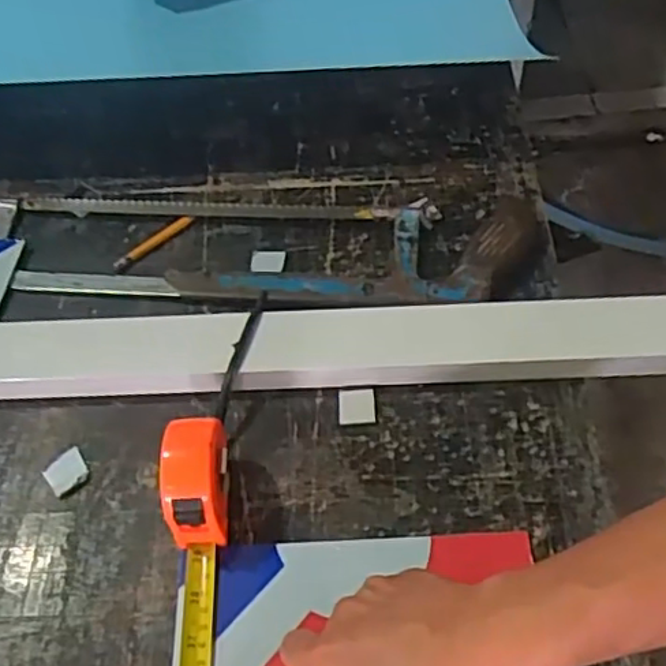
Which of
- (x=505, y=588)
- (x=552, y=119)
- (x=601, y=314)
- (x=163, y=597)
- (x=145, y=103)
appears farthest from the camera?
(x=552, y=119)

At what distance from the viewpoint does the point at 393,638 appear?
385 mm

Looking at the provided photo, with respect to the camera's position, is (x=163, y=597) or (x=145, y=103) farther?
(x=145, y=103)

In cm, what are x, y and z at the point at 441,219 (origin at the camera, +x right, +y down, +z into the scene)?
(9.2, -9.6, 65.4)

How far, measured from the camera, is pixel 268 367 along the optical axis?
54.9 centimetres

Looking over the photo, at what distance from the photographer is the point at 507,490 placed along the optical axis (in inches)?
20.32

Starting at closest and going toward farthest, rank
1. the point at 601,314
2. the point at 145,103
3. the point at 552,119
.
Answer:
the point at 601,314 → the point at 145,103 → the point at 552,119

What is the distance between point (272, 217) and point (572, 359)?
273 mm

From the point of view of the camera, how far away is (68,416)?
0.568 meters

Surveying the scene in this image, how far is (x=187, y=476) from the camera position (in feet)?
1.568

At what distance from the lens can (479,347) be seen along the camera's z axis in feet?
1.782

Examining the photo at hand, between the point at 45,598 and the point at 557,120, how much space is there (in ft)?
5.434

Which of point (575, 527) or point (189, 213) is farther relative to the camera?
point (189, 213)

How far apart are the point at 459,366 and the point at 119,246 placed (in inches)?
12.39

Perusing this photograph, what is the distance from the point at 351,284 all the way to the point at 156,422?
181 millimetres

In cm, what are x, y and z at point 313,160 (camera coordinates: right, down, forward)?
(-1.8, -15.8, 70.8)

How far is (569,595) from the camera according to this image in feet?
1.150

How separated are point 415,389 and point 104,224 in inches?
12.32

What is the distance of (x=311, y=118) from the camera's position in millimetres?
739

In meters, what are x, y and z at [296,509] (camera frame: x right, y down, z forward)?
(-0.024, 0.117, 0.517)

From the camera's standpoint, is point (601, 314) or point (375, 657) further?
point (601, 314)

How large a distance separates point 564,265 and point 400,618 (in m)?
1.352

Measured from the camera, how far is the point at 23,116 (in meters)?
0.714
